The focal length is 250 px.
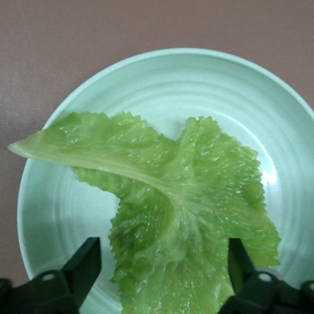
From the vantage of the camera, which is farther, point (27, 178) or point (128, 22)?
point (128, 22)

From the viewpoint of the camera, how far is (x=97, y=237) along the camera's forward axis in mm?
157

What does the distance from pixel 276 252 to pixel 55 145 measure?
150mm

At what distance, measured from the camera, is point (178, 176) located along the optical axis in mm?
154

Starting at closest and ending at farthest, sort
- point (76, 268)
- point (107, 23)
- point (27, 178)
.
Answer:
point (76, 268) < point (27, 178) < point (107, 23)

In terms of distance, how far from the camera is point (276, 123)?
0.533ft

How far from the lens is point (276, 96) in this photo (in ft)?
0.507

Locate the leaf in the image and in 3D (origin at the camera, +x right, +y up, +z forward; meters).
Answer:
(178, 222), at (0.013, -0.039, 0.149)

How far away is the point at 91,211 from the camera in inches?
6.70

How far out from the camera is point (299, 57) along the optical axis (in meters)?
0.176

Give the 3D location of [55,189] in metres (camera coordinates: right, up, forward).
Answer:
(-0.062, -0.021, 0.163)

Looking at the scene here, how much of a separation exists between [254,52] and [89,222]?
16.4 cm

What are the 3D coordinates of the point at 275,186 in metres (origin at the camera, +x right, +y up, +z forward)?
(0.083, -0.021, 0.171)

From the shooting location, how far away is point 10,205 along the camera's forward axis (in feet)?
0.580

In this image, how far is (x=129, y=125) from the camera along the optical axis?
0.159 meters

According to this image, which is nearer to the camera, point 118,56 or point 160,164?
point 160,164

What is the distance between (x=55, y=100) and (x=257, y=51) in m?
0.145

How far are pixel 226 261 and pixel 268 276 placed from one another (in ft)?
0.174
